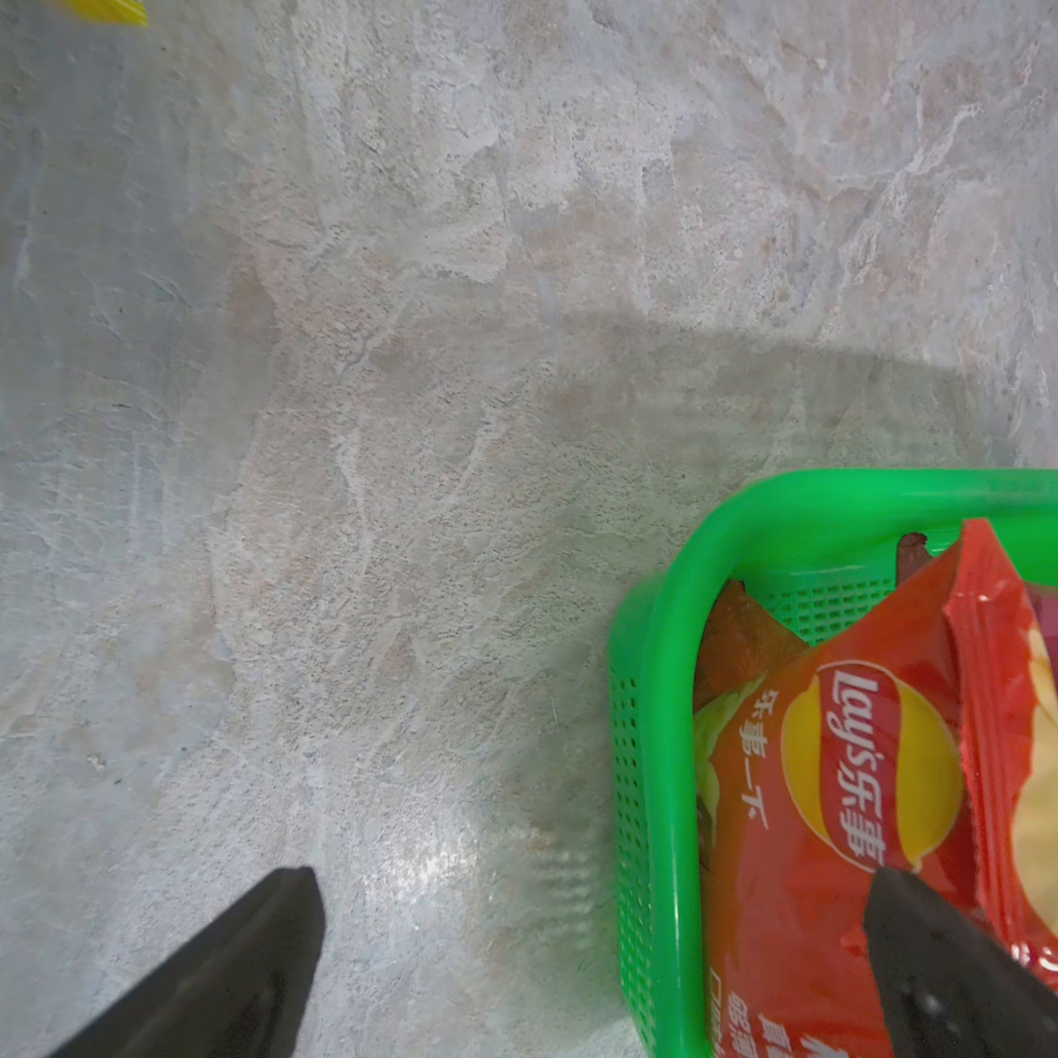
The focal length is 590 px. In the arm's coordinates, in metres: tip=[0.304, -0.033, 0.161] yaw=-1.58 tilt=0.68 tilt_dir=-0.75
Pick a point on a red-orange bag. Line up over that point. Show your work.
Red-orange bag: at (833, 791)
Where the gripper would land: (407, 701)
Offset right in the image ~ 0.070 m
Offset up in the image ~ -0.001 m
Image right, in the arm's axes = (cos(yaw), sin(yaw)) = (cos(-1.58), sin(-1.58)) = (-0.009, -1.000)
Image up, in the arm's axes = (-sin(yaw), cos(yaw)) = (1.000, -0.009)
Move = offset right * image right + offset up * image up = 0.070 * (-0.009, -1.000) + (-0.001) * (1.000, -0.009) = (-0.002, -0.070) m
Goal = tip + move = (0.304, -0.033) + (-0.002, -0.070) = (0.302, -0.103) m
Length of the move = sqrt((-0.002)**2 + (-0.070)**2) = 0.070 m
Lined up before the move (within 0.02 m)? 0.070 >= 0.02, so no
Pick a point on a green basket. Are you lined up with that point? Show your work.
Green basket: at (1056, 516)
Where the gripper would land: (407, 701)
Offset right in the image ~ 0.274 m
Offset up in the image ~ 0.069 m
Image right, in the arm's axes = (cos(yaw), sin(yaw)) = (cos(-1.58), sin(-1.58)) = (-0.009, -1.000)
Image up, in the arm's axes = (-sin(yaw), cos(yaw)) = (1.000, -0.009)
Move = offset right * image right + offset up * image up = 0.274 * (-0.009, -1.000) + 0.069 * (1.000, -0.009) = (0.067, -0.275) m
Goal = tip + move = (0.304, -0.033) + (0.067, -0.275) = (0.371, -0.308) m
Length of the move = sqrt(0.067**2 + (-0.275)**2) = 0.283 m
Lined up (within 0.02 m)? 0.283 >= 0.02, so no
